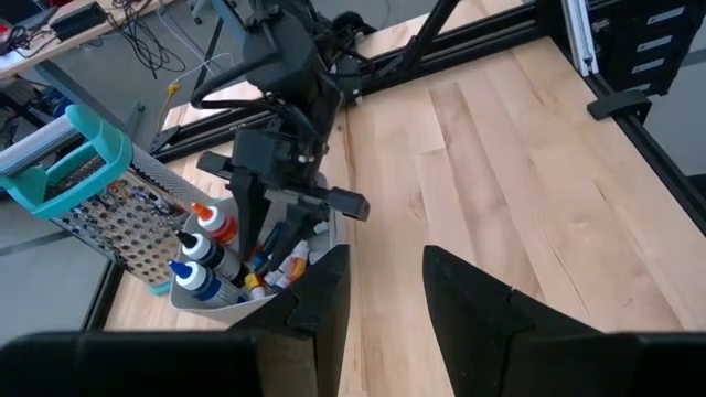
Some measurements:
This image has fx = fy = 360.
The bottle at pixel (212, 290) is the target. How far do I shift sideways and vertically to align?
Centering the claw on the bottle at pixel (212, 290) means moving it 17.0 centimeters to the left and 17.1 centimeters down.
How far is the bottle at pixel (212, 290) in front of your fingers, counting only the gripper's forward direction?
For the fingertips to be even with the bottle at pixel (212, 290), the arm must advance 23.9 centimeters.
